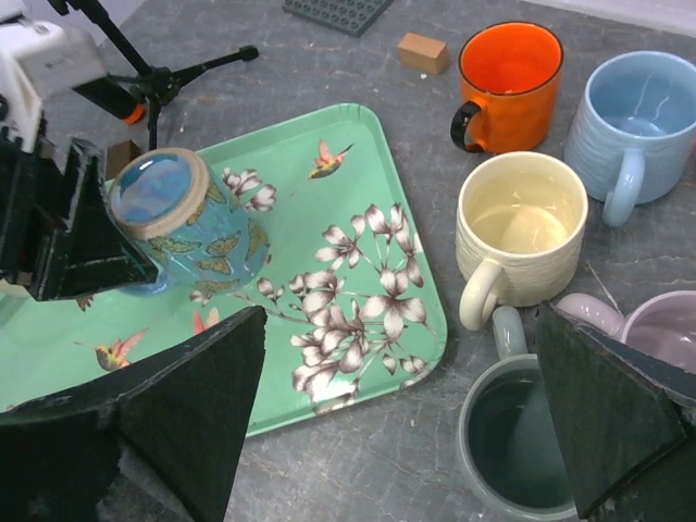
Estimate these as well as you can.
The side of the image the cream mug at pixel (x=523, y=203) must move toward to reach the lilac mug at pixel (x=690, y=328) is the right.
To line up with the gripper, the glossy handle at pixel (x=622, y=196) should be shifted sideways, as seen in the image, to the left.
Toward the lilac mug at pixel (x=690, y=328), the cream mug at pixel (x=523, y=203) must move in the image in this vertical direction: down.
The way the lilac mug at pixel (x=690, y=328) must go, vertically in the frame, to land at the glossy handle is up.
